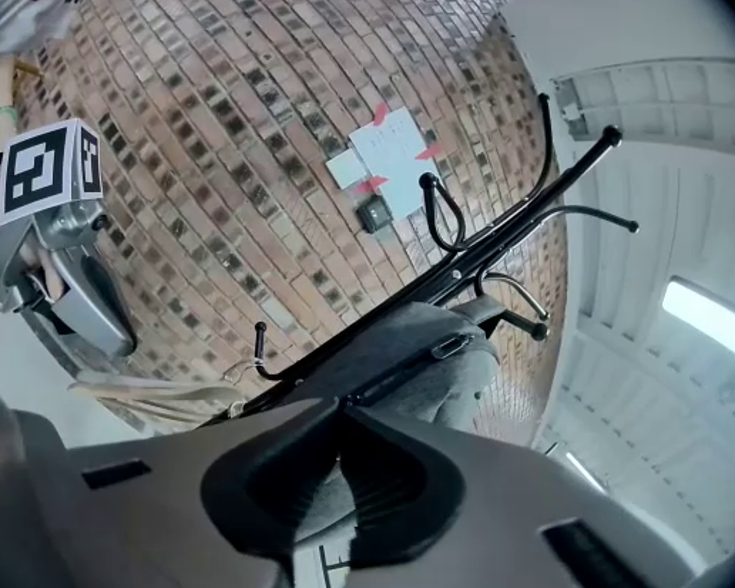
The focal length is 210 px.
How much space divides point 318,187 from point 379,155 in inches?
7.88

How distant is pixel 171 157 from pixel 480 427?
2.306 meters

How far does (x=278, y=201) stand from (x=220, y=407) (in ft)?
2.711

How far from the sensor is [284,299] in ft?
2.047

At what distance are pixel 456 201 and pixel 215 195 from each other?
29.20 inches

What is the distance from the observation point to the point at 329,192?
0.554 metres

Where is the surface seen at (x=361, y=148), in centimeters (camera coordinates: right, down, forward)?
(-1.1, -40.6, 53.4)

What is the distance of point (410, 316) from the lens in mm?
164

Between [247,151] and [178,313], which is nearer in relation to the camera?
[247,151]

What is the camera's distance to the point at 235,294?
566 mm

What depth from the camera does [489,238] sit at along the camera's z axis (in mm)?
278

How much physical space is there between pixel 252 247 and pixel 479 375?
59.6 cm

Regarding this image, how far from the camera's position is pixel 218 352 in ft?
1.993

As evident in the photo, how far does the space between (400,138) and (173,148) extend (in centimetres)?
63.7

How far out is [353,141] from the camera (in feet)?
1.706

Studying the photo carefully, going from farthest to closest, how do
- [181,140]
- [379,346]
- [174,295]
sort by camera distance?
1. [174,295]
2. [181,140]
3. [379,346]

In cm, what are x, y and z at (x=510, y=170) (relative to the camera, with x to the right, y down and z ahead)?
(57.5, -48.5, 71.1)

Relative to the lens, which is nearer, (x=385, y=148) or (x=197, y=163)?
(x=197, y=163)

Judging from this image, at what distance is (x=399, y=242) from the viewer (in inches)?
26.67

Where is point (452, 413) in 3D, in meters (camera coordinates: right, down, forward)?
(0.051, 0.070, 0.114)

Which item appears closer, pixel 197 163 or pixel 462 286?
pixel 462 286

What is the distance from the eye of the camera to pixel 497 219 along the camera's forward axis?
289 millimetres

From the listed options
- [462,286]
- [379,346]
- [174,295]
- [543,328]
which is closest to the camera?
[379,346]
